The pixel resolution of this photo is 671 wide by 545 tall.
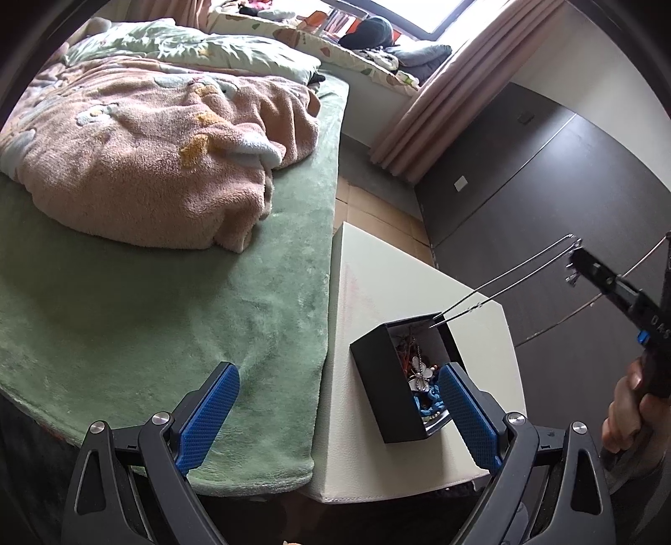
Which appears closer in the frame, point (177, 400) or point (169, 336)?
point (177, 400)

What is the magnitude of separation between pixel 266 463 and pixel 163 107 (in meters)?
0.410

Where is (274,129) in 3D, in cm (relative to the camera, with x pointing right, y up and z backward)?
(-10.3, 26.4, -35.2)

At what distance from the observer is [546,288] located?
0.700 metres

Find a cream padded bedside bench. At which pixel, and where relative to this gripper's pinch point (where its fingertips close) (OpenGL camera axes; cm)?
(399, 285), offset (9.0, 4.3, -24.0)

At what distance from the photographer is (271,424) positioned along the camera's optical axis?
190mm

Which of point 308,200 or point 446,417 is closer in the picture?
point 446,417

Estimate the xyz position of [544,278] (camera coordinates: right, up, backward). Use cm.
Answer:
(75.6, 4.7, -71.8)

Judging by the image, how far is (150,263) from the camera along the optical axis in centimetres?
20.0

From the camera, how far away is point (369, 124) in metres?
1.479

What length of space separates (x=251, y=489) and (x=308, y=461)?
0.060 meters

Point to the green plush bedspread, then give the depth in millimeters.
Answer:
(168, 315), 191 millimeters

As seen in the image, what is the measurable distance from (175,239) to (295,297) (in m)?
0.138

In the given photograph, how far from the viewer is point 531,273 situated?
74.2 cm

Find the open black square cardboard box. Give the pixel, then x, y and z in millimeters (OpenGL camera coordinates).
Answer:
(388, 377), at (47, -79, -225)

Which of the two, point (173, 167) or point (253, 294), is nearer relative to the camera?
point (173, 167)

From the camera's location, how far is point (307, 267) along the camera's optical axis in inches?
11.83

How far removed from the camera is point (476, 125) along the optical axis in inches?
50.11

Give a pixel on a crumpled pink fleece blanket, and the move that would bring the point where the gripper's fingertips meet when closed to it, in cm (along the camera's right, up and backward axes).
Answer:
(147, 168), offset (-16.7, 14.4, -3.2)

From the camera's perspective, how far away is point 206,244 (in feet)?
0.763

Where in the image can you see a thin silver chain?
[529, 260]

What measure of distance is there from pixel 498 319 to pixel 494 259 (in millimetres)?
619
